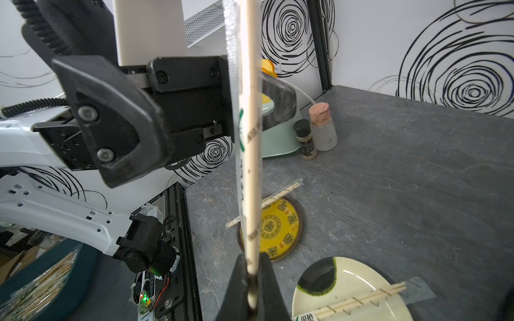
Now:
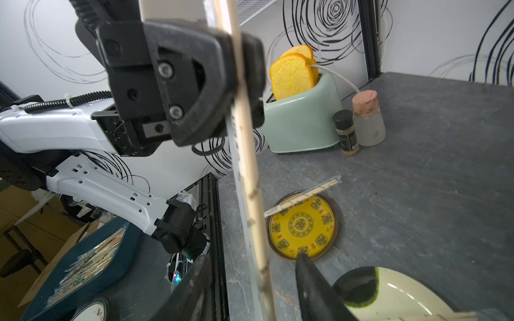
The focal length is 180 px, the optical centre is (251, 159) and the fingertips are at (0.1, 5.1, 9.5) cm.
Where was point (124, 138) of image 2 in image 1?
[76, 151]
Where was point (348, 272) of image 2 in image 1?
[311, 265]
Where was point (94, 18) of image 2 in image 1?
[52, 36]
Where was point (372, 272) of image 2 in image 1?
[331, 262]
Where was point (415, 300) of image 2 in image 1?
[363, 280]
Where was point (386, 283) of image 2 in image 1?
[341, 269]
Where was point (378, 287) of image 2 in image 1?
[336, 274]
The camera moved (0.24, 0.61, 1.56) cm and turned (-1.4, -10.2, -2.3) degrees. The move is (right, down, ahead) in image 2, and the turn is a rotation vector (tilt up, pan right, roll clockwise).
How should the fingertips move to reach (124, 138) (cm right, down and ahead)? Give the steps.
Same point in image 1: (76, 151)
Lens distortion: small
Corrected for the turn = (76, 151) rotated by (1.4, 10.2, 2.3) degrees = (130, 142)
Disparity in x = 130 - 124 = 6 px, too small to triangulate
Estimated depth ~ 22.3 cm
Right of the camera ~ -15.8 cm
Down from the camera ~ -2.4 cm
From the fingertips = (right, down, depth) - fingertips = (-15.8, -2.4, 22.3) - (0.1, 5.1, 9.5) = (-15.9, -7.5, 12.8) cm
Between the fingers? no
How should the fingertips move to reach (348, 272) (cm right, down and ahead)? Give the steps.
Same point in image 1: (311, 265)
Lens distortion: small
Corrected for the turn = (311, 265) rotated by (1.4, 10.2, 2.3) degrees = (343, 270)
Disparity in x = 343 - 348 = -5 px, too small to triangulate
Estimated depth ~ 27.2 cm
Right of the camera ~ 14.7 cm
Down from the camera ~ 15.9 cm
From the fingertips = (right, down, depth) - fingertips = (14.7, 15.9, 27.2) - (0.1, 5.1, 9.5) = (14.6, 10.8, 17.7) cm
Between the fingers? no
